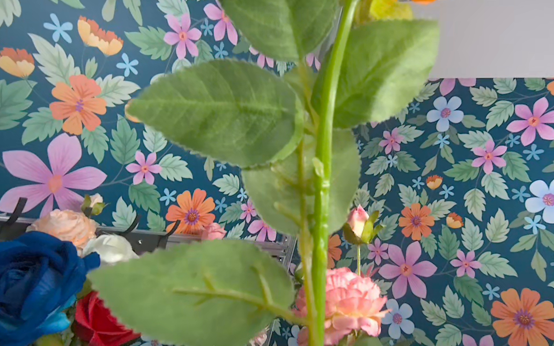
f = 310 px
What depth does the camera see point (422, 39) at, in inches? 3.2 in.
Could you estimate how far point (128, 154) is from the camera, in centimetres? 59.8 cm.
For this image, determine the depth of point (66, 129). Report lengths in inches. 20.8 in.
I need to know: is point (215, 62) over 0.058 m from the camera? Yep.
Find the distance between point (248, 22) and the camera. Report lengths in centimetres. 8.6 cm.
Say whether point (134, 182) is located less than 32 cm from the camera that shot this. Nope.
